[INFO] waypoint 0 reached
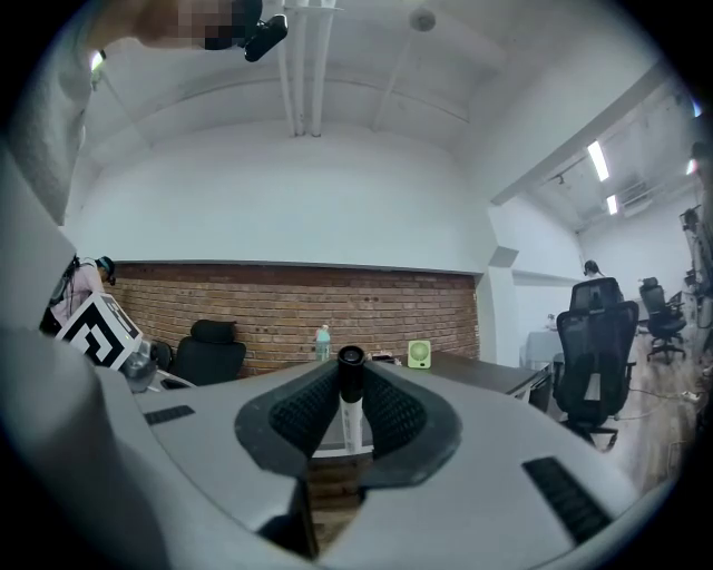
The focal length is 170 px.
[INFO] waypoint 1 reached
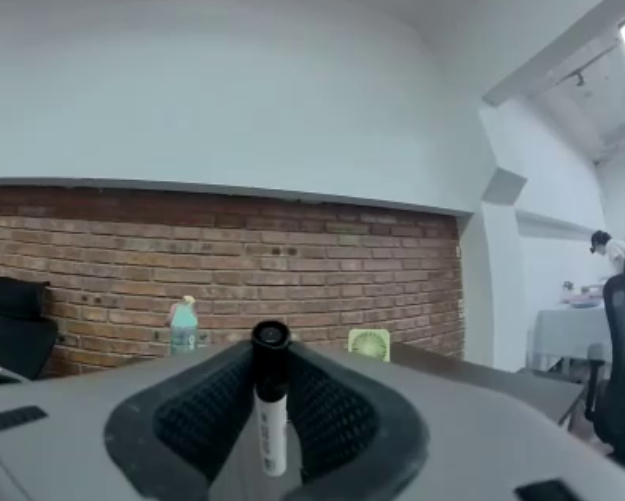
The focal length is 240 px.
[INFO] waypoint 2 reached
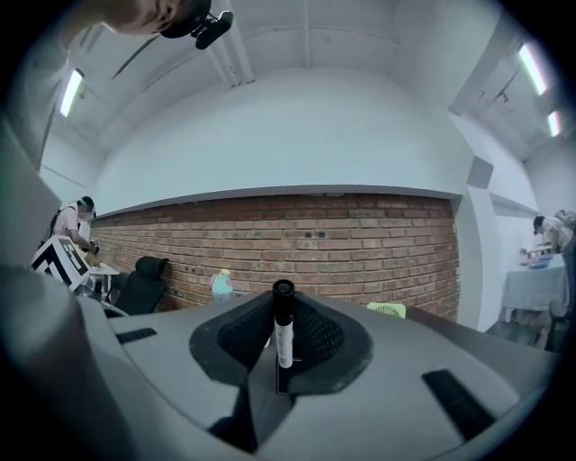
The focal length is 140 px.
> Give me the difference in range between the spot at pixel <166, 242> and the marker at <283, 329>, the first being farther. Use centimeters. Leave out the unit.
73.6
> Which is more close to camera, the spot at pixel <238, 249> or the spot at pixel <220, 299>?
spot at pixel <220, 299>
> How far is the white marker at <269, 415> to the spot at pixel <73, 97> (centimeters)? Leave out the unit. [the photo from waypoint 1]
134.9
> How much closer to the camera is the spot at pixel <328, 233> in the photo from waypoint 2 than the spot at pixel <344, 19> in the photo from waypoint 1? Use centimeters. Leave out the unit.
49.8
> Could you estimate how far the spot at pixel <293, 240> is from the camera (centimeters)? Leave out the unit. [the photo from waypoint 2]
73.3
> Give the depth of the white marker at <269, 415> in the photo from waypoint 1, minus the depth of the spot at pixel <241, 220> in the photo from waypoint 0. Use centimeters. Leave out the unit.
-94.0
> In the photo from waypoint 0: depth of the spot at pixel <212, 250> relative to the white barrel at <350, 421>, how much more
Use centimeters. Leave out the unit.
86.6
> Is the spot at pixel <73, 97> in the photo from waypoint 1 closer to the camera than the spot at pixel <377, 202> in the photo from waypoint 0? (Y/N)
Y
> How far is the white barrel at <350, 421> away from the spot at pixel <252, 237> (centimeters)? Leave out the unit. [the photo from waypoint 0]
124.8
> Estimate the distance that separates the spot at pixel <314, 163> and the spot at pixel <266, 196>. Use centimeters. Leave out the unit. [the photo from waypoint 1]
24.6
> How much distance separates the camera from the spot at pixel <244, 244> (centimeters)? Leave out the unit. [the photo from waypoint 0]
103.2
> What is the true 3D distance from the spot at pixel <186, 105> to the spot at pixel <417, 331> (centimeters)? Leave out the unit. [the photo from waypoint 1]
152.7
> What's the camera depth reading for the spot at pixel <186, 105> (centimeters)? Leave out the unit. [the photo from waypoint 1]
80.2
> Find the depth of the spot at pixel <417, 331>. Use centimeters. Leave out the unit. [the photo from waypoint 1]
121.3
